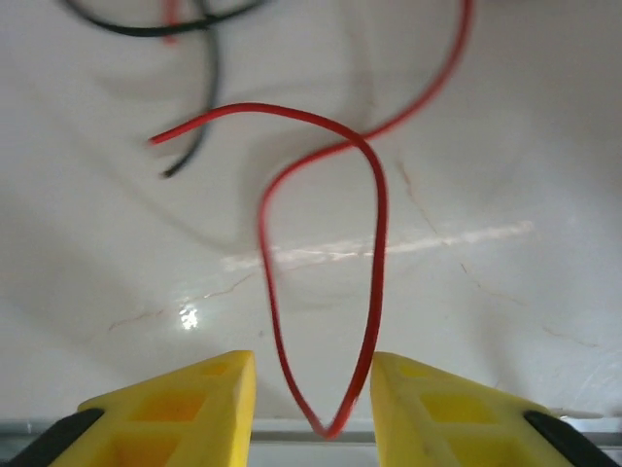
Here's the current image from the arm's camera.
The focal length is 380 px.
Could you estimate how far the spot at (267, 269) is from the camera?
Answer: 16.8 cm from the camera.
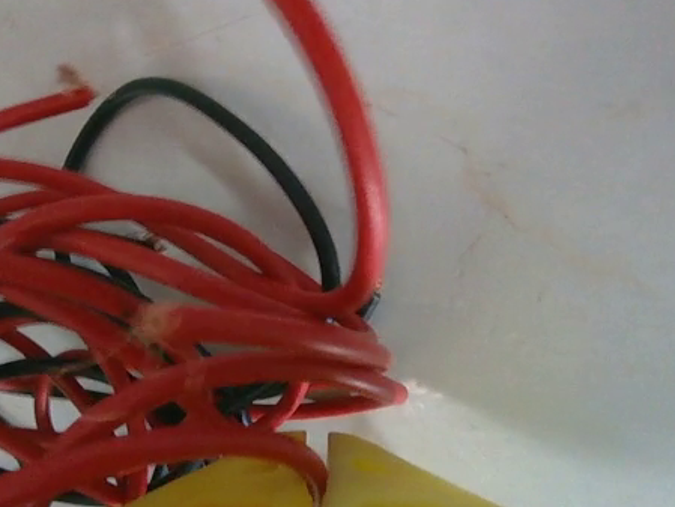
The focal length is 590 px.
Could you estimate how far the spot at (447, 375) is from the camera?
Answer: 10.3 cm from the camera.
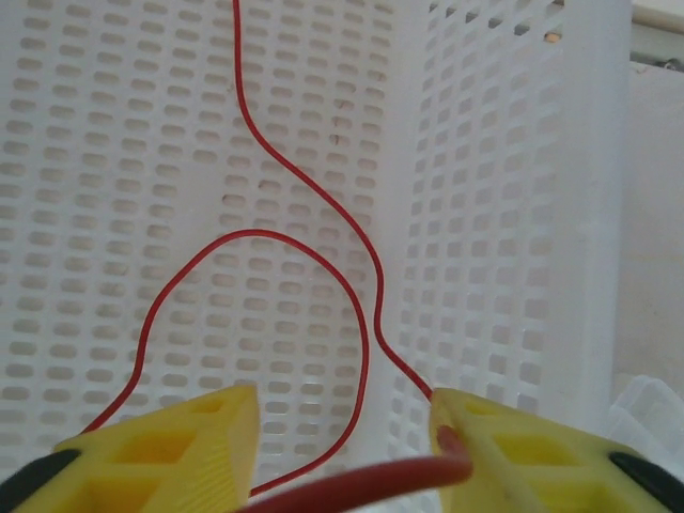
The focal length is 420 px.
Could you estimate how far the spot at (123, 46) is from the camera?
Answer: 19.0 cm from the camera.
